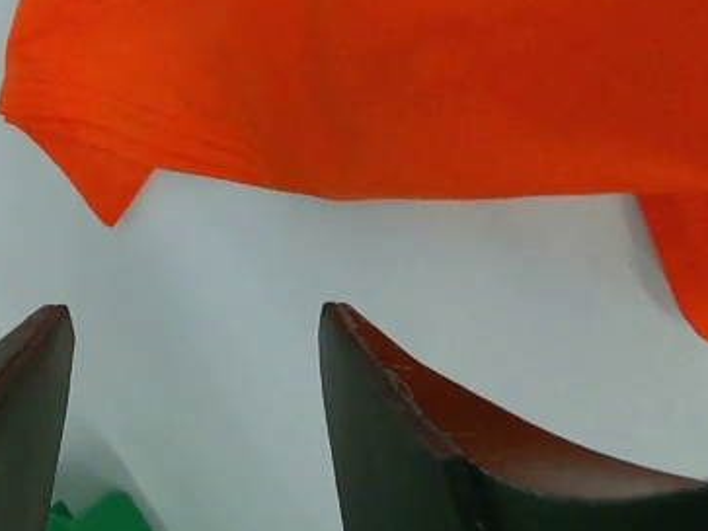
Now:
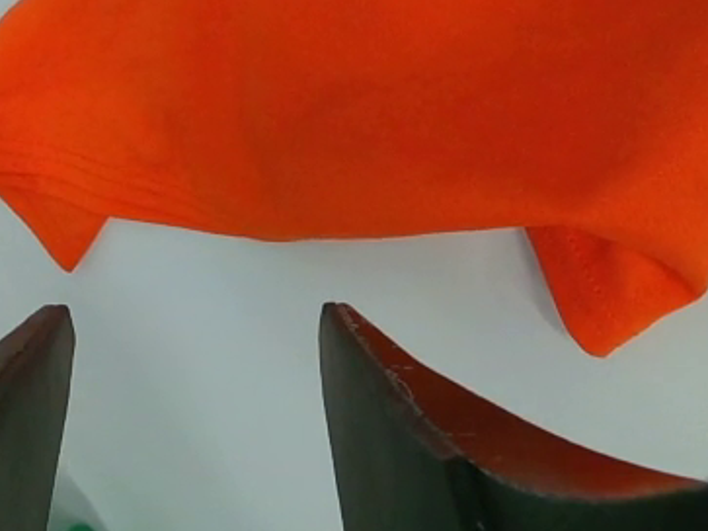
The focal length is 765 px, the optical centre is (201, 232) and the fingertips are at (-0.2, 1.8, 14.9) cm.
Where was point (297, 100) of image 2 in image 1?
[376, 41]
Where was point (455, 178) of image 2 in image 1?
[563, 134]
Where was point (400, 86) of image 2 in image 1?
[500, 28]
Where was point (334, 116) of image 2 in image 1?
[420, 60]
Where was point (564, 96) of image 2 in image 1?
[702, 39]
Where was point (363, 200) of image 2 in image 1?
[450, 156]
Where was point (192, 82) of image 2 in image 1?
[253, 20]
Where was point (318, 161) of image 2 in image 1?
[399, 110]
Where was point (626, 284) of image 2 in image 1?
out of view
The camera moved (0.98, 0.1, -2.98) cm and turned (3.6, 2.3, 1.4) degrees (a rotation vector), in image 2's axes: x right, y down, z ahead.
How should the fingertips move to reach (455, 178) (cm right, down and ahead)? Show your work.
Same point in image 1: (563, 134)
Lens distortion: small
With the camera's turn undone = (563, 134) rotated by (-3.6, -2.3, -1.4) degrees = (522, 176)
Shift in x = 522 - 455 = 67 px
Pixels from centre = 522 - 201 = 321 px
Depth = (focal length * move right - pixels from centre * move ahead) / shift = (765 * 0.98 - 321 * (-2.98)) / 67 = (749.7 - (-956.58)) / 67 = 1706.28 / 67 = 25.5 cm
Right of the camera = (x - centre x) * depth / focal length = (455 - 201) * 25.5 / 765 = 8.5 cm
Down from the camera = (y - centre y) * depth / focal length = (178 - 232) * 25.5 / 765 = -1.8 cm
Offset = (right, down, depth) - fingertips = (8.5, -1.8, 25.5) - (-0.2, 1.8, 14.9) = (8.7, -3.6, 10.6) cm
If I closed now, would that point be between the fingertips? no
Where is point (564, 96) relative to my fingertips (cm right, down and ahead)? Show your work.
Same point in image 1: (702, 39)
Lens distortion: small
With the camera's turn undone = (702, 39) rotated by (-3.6, -2.3, -1.4) degrees = (649, 82)
Shift in x = 649 - 564 = 85 px
Pixels from centre = 649 - 201 = 448 px
Depth = (focal length * move right - pixels from centre * move ahead) / shift = (765 * 0.98 - 448 * (-2.98)) / 85 = (749.7 - (-1335.04)) / 85 = 2084.74 / 85 = 24.5 cm
Right of the camera = (x - centre x) * depth / focal length = (564 - 201) * 24.5 / 765 = 11.6 cm
Down from the camera = (y - centre y) * depth / focal length = (96 - 232) * 24.5 / 765 = -4.4 cm
Offset = (right, down, depth) - fingertips = (11.6, -4.4, 24.5) - (-0.2, 1.8, 14.9) = (11.8, -6.2, 9.6) cm
If I closed now, would that point be between the fingertips? no
